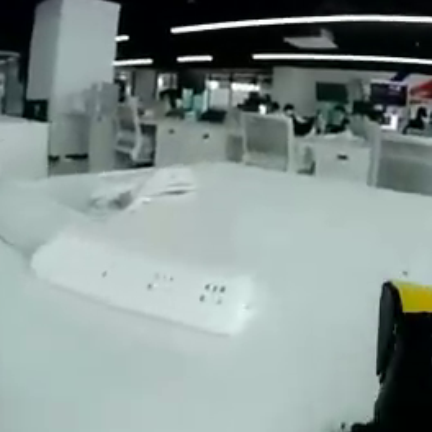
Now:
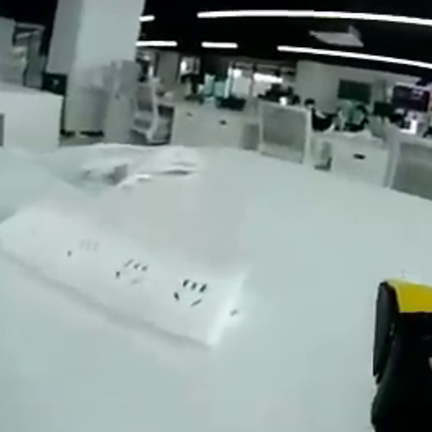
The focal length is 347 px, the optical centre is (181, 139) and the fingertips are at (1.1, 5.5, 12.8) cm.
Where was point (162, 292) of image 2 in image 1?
[188, 296]
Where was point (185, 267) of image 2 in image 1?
[203, 275]
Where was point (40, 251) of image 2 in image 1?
[72, 274]
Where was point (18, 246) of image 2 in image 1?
[52, 272]
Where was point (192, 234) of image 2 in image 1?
[199, 247]
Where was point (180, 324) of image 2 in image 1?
[204, 322]
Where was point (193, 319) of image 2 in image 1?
[214, 316]
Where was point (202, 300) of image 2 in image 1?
[222, 299]
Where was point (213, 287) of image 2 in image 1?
[230, 288]
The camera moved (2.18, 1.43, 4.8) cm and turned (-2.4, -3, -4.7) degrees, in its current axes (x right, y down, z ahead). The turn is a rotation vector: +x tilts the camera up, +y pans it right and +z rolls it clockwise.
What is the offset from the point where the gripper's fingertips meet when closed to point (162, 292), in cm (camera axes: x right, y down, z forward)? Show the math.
Same point in image 1: (188, 296)
Lens distortion: large, but it mostly cancels out here
Without the rotation = (188, 296) rotated by (2.4, 3, 4.7) degrees = (194, 280)
Disparity in x = 194 - 162 = 32 px
Pixels from centre = 194 - 181 = 13 px
Depth = (focal length * move right - pixels from centre * move ahead) / disparity = (347 * 2.18 - 13 * 4.8) / 32 = (756.46 - 62.4) / 32 = 694.06 / 32 = 21.7 cm
Right of the camera ≈ -1.2 cm
Down from the camera ≈ 10.3 cm
From the fingertips = (right, down, depth) - fingertips = (-1.2, 10.3, 21.7) - (1.1, 5.5, 12.8) = (-2.3, 4.8, 8.9) cm
Between the fingers? no
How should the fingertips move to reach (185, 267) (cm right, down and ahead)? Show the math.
Same point in image 1: (203, 275)
Lens distortion: small
Without the rotation = (203, 275) rotated by (2.4, 3, 4.7) degrees = (210, 261)
Disparity in x = 210 - 185 = 25 px
Pixels from centre = 210 - 181 = 29 px
Depth = (focal length * move right - pixels from centre * move ahead) / disparity = (347 * 2.18 - 29 * 4.8) / 25 = (756.46 - 139.2) / 25 = 617.26 / 25 = 24.7 cm
Right of the camera ≈ 0.3 cm
Down from the camera ≈ 9.6 cm
From the fingertips = (right, down, depth) - fingertips = (0.3, 9.6, 24.7) - (1.1, 5.5, 12.8) = (-0.8, 4.1, 11.9) cm
Between the fingers? no
